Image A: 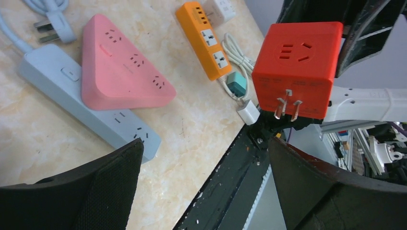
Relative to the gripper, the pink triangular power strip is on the left.
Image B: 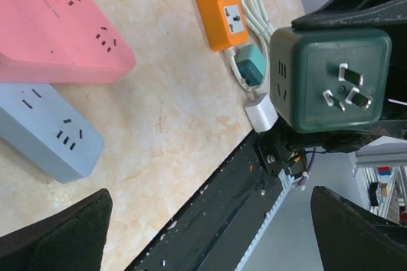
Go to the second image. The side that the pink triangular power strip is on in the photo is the left.
